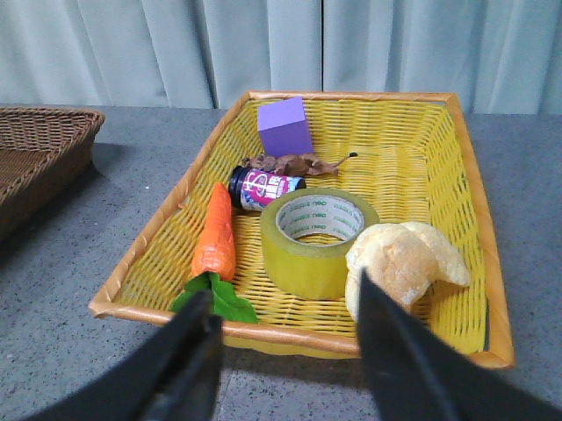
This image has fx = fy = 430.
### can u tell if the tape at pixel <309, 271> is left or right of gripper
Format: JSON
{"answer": "right"}

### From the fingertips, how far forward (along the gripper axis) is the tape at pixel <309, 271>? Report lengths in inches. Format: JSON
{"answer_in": 8.8}

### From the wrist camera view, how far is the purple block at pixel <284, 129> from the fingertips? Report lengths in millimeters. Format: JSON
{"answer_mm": 428}

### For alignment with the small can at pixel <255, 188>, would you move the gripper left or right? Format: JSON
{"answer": "left"}

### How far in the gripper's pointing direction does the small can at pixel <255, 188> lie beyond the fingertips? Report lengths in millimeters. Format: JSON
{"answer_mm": 350}

